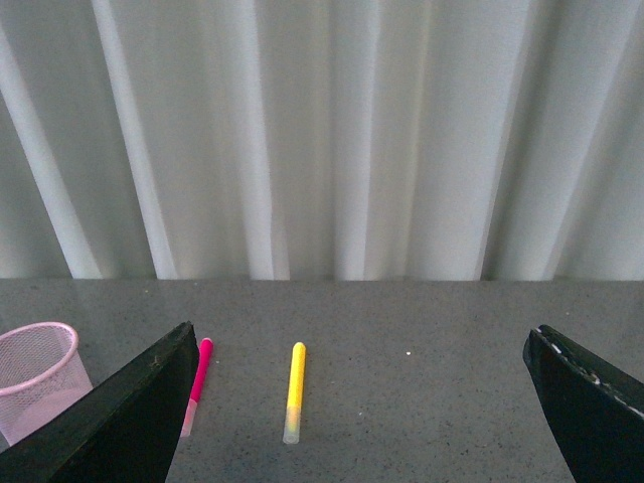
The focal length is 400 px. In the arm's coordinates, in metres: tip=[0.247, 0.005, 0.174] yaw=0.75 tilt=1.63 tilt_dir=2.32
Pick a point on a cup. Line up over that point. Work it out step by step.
Cup: pixel (43, 376)
Spot straight below the gripper: below the picture
Gap right in the picture ≈ -0.249 m
Gap up in the picture ≈ 0.169 m
Picture right, in the arm's axes = (cos(yaw), sin(yaw)) = (cos(0.75), sin(0.75)) = (0.732, 0.682)
Picture up, in the arm's axes = (-sin(yaw), cos(yaw)) = (-0.682, 0.732)
Move = gap right * picture right + gap up * picture up = -0.249 * (0.732, 0.682) + 0.169 * (-0.682, 0.732) = (-0.298, -0.046) m
Target = tip + move = (0.247, 0.005) + (-0.298, -0.046) = (-0.051, -0.041) m
Distance to move = sqrt((-0.298)^2 + (-0.046)^2) = 0.302 m
Lined up already (within 0.02 m)? 0.302 >= 0.02, so no
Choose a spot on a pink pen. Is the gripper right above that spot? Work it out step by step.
Pink pen: pixel (206, 346)
Spot straight below the gripper: below the picture
Gap right in the picture ≈ -0.162 m
Gap up in the picture ≈ 0.312 m
Picture right, in the arm's axes = (cos(yaw), sin(yaw)) = (cos(0.75), sin(0.75)) = (0.732, 0.682)
Picture up, in the arm's axes = (-sin(yaw), cos(yaw)) = (-0.682, 0.732)
Move = gap right * picture right + gap up * picture up = -0.162 * (0.732, 0.682) + 0.312 * (-0.682, 0.732) = (-0.331, 0.118) m
Target = tip + move = (0.247, 0.005) + (-0.331, 0.118) = (-0.084, 0.123) m
Distance to move = sqrt((-0.331)^2 + 0.118^2) = 0.351 m
Lined up (within 0.02 m)? 0.351 >= 0.02, so no
